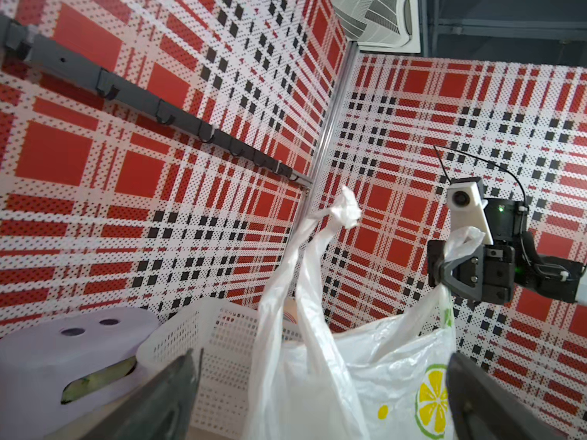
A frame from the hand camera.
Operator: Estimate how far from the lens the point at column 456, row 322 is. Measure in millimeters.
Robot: 710
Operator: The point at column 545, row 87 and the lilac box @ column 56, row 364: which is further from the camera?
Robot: point at column 545, row 87
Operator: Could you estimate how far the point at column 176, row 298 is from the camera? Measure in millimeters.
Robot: 663
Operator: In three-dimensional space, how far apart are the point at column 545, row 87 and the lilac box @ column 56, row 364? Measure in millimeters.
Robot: 1147
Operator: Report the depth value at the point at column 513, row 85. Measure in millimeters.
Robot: 682
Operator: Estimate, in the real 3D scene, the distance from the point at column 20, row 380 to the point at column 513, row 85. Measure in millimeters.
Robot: 1144
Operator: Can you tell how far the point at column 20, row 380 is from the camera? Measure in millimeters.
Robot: 347
